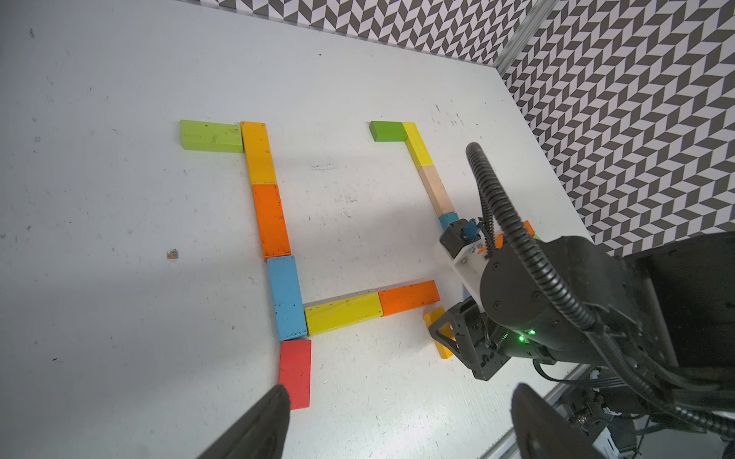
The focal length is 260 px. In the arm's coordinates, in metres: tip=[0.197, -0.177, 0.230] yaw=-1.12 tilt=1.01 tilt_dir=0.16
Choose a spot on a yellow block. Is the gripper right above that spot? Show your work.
Yellow block: at (327, 316)
Where the gripper would land: (304, 388)
Error right in the image ~ 0.016 m
Error up in the image ~ 0.068 m
Image right, in the arm's axes = (cos(yaw), sin(yaw)) = (cos(-1.12), sin(-1.12)) = (0.436, -0.900)
Image up, in the arm's axes = (-sin(yaw), cos(yaw)) = (0.900, 0.436)
Move = error right * image right + error up * image up = 0.016 * (0.436, -0.900) + 0.068 * (0.900, 0.436) = (0.068, 0.015) m
Target = tip + move = (0.197, -0.177) + (0.068, 0.015) = (0.265, -0.162) m
Distance to move = sqrt(0.068**2 + 0.015**2) = 0.070 m
Lined up (within 0.02 m)? 0.070 >= 0.02, so no
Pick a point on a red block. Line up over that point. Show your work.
Red block: at (294, 376)
Where the gripper would land: (304, 388)
Error right in the image ~ -0.011 m
Error up in the image ~ 0.010 m
Image right, in the arm's axes = (cos(yaw), sin(yaw)) = (cos(-1.12), sin(-1.12)) = (0.436, -0.900)
Image up, in the arm's axes = (-sin(yaw), cos(yaw)) = (0.900, 0.436)
Move = error right * image right + error up * image up = -0.011 * (0.436, -0.900) + 0.010 * (0.900, 0.436) = (0.004, 0.014) m
Target = tip + move = (0.197, -0.177) + (0.004, 0.014) = (0.201, -0.163) m
Distance to move = sqrt(0.004**2 + 0.014**2) = 0.015 m
Lined up already (within 0.02 m)? 0.015 < 0.02, so yes
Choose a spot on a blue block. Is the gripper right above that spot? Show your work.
Blue block: at (281, 265)
Where the gripper would land: (304, 388)
Error right in the image ~ -0.042 m
Error up in the image ~ 0.115 m
Image right, in the arm's axes = (cos(yaw), sin(yaw)) = (cos(-1.12), sin(-1.12)) = (0.436, -0.900)
Image up, in the arm's axes = (-sin(yaw), cos(yaw)) = (0.900, 0.436)
Move = error right * image right + error up * image up = -0.042 * (0.436, -0.900) + 0.115 * (0.900, 0.436) = (0.085, 0.088) m
Target = tip + move = (0.197, -0.177) + (0.085, 0.088) = (0.282, -0.089) m
Distance to move = sqrt(0.085**2 + 0.088**2) = 0.122 m
Lined up (within 0.02 m)? 0.122 >= 0.02, so no
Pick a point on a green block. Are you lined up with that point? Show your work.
Green block: at (205, 136)
Where the gripper would land: (304, 388)
Error right in the image ~ -0.153 m
Error up in the image ~ 0.251 m
Image right, in the arm's axes = (cos(yaw), sin(yaw)) = (cos(-1.12), sin(-1.12)) = (0.436, -0.900)
Image up, in the arm's axes = (-sin(yaw), cos(yaw)) = (0.900, 0.436)
Move = error right * image right + error up * image up = -0.153 * (0.436, -0.900) + 0.251 * (0.900, 0.436) = (0.159, 0.247) m
Target = tip + move = (0.197, -0.177) + (0.159, 0.247) = (0.356, 0.070) m
Distance to move = sqrt(0.159**2 + 0.247**2) = 0.294 m
Lined up (within 0.02 m)? 0.294 >= 0.02, so no
